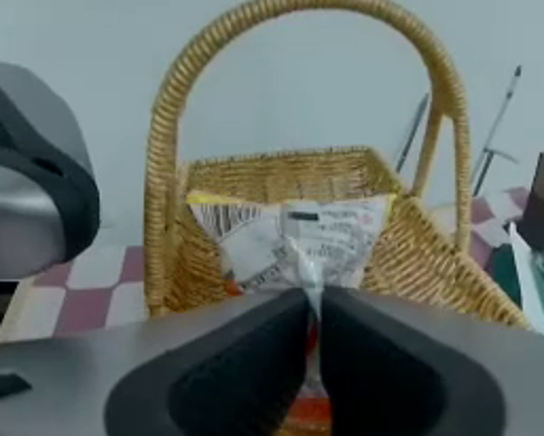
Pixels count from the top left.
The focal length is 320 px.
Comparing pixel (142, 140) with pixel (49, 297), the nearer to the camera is pixel (49, 297).
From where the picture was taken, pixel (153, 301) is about 14 centimetres away.
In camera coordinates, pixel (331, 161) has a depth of 25 centimetres.
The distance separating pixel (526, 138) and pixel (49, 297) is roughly 188 centimetres.
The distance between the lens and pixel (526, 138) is 129 centimetres.
